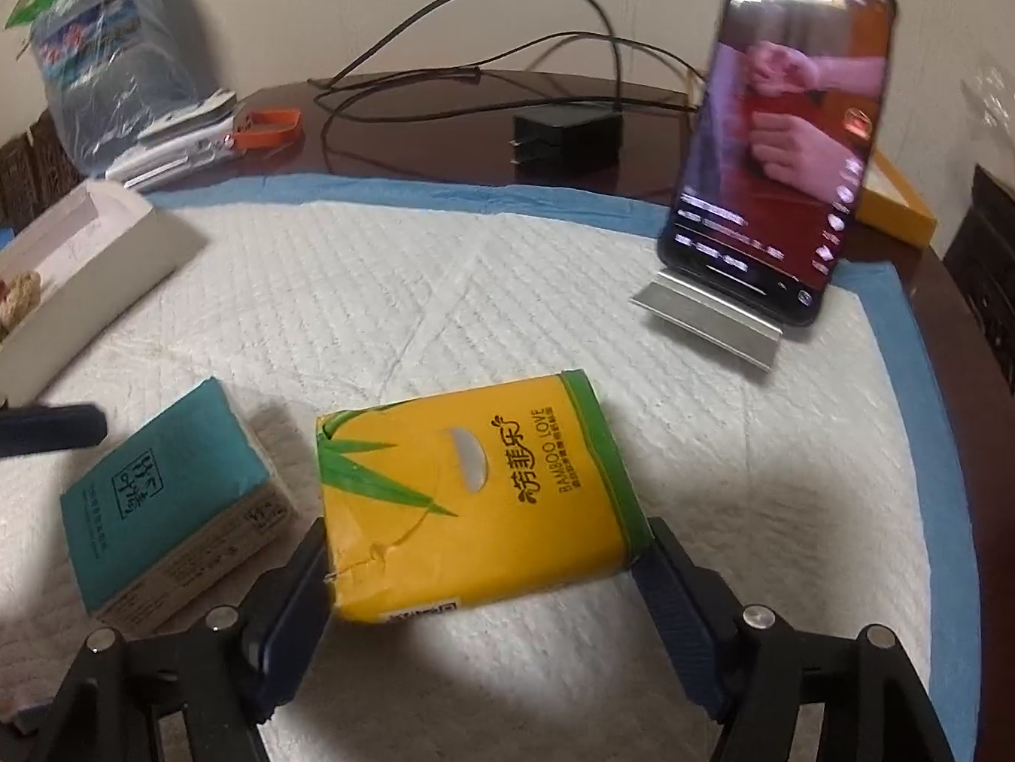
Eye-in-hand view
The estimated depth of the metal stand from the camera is 154 mm.
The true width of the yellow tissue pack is 70 mm.
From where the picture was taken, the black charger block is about 231 mm away.
